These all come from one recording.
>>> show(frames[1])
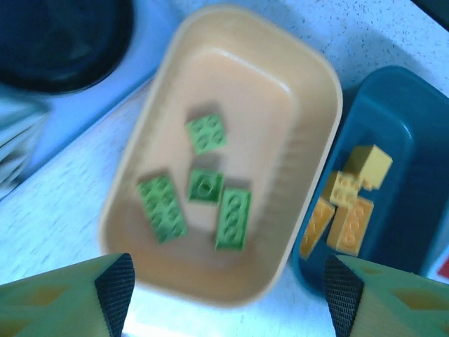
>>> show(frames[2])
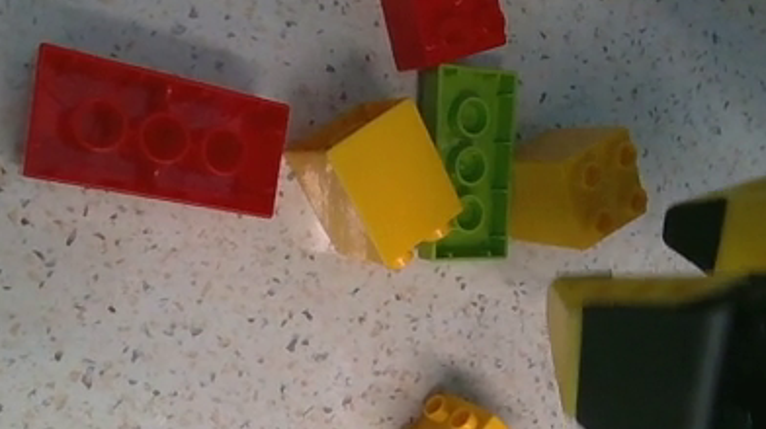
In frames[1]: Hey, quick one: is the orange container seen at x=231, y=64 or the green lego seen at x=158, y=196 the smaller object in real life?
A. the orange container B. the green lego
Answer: B.
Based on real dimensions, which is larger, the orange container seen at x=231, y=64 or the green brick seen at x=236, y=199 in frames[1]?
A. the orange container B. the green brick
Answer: A.
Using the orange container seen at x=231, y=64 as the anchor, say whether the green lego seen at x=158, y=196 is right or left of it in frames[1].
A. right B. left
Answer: B.
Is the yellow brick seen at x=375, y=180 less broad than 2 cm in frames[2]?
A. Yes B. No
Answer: B.
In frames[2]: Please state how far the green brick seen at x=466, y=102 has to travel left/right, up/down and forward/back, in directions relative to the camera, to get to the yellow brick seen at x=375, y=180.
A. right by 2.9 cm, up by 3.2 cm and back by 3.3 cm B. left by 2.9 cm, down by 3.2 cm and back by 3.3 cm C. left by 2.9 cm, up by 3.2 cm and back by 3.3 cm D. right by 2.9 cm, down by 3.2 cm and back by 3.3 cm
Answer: B.
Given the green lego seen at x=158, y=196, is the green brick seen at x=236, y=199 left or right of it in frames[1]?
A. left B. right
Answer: B.
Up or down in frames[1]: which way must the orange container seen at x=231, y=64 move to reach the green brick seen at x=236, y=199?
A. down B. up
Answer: A.
